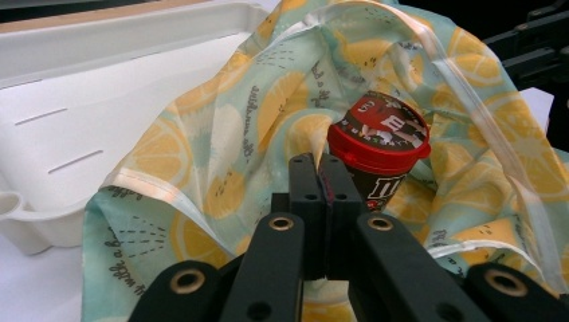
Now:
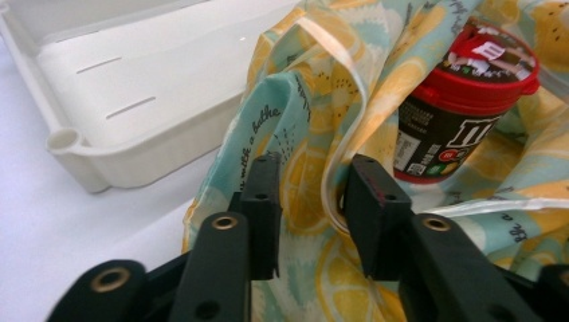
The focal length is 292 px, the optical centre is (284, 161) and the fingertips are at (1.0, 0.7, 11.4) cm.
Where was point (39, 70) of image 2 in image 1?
out of view
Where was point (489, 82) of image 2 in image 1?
[392, 150]
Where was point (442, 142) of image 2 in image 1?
[364, 195]
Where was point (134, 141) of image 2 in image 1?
[82, 203]
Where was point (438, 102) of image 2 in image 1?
[356, 164]
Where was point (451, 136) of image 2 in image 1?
[370, 190]
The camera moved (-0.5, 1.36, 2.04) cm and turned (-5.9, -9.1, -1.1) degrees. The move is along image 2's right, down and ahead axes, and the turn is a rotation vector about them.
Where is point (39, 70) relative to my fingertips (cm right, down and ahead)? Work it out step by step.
In image 1: out of view, so can't triangulate
Depth ≈ 21.9 cm
Right of the camera ≈ -18.6 cm
Down from the camera ≈ -6.9 cm
Offset = (right, down, depth) - fingertips = (-18.6, -6.9, 21.9) - (1.0, 0.7, 11.4) = (-19.6, -7.6, 10.5) cm
Is that point where the fingertips would close? no
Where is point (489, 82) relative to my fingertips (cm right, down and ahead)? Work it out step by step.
In image 1: (392, 150)
Lens distortion: small
Corrected for the turn = (392, 150) rotated by (5.9, 9.1, 1.1) degrees = (450, 120)
Disparity in x = 450 - 489 = -39 px
Pixels from centre = 450 - 284 = 166 px
Depth = (focal length × move right - pixels from centre × move ahead) / disparity = (292 × (-0.5) - 166 × 2.04) / (-39) = (-146 - 338.64) / (-39) = -484.64 / (-39) = 12.4 cm
Right of the camera = (x - centre x) × depth / focal length = (489 - 284) × 12.4 / 292 = 8.7 cm
Down from the camera = (y - centre y) × depth / focal length = (82 - 161) × 12.4 / 292 = -3.4 cm
Offset = (right, down, depth) - fingertips = (8.7, -3.4, 12.4) - (1.0, 0.7, 11.4) = (7.7, -4.1, 1.0) cm
Is that point where the fingertips would close? no
